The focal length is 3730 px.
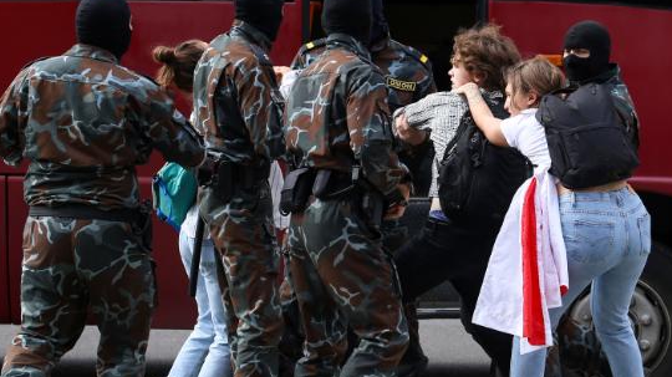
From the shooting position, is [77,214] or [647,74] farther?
[647,74]

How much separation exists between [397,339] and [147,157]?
3.95 feet

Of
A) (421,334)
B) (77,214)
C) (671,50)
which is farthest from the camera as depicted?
(421,334)

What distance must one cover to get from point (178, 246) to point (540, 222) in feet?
13.0

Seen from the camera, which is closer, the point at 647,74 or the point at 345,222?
the point at 345,222

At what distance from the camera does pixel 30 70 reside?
13.8 m

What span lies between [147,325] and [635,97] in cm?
468

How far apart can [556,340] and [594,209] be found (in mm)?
1634

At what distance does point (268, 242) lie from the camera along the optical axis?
1492 cm

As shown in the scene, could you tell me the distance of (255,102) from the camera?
47.8ft

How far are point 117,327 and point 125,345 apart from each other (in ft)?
0.33

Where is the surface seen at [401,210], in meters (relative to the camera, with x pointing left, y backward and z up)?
(-0.25, -14.32, -0.09)

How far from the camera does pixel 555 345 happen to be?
53.2 ft

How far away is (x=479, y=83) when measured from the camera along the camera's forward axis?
51.9ft

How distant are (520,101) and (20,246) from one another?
12.8ft

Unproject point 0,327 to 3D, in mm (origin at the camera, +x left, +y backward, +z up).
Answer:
(2434, -27069, -1012)

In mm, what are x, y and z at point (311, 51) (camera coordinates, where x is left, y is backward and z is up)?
(102, -15647, 574)

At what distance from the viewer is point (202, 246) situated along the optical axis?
1575cm

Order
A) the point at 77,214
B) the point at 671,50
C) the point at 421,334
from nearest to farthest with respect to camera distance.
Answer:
the point at 77,214, the point at 671,50, the point at 421,334

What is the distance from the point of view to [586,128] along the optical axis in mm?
14622

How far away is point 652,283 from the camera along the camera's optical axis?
1821cm

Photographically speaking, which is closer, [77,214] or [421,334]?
[77,214]

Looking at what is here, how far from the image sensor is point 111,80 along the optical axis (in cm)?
1369
